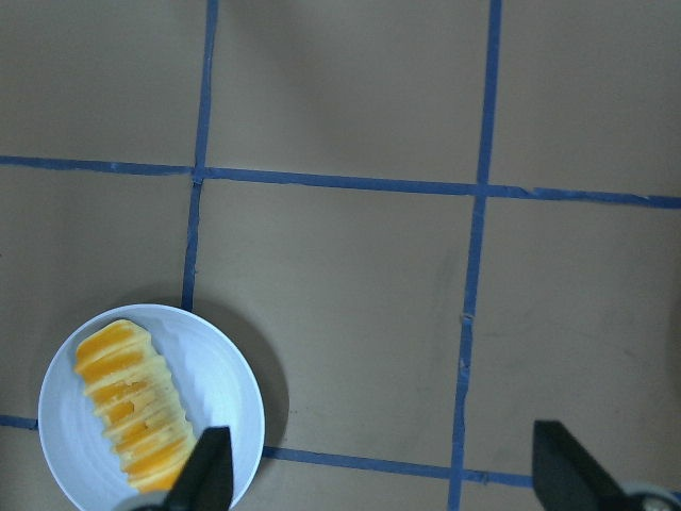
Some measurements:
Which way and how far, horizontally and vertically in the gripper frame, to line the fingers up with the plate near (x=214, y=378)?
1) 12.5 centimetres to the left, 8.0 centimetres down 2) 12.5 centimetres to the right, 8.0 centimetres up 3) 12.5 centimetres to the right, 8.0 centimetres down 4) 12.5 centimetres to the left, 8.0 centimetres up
1) 12.5 centimetres to the left, 8.0 centimetres down

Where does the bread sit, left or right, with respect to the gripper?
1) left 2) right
1) left

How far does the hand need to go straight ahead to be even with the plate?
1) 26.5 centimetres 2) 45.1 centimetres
1) 26.5 centimetres

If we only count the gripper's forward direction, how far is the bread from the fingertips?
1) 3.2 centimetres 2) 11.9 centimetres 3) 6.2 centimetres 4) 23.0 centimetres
4) 23.0 centimetres

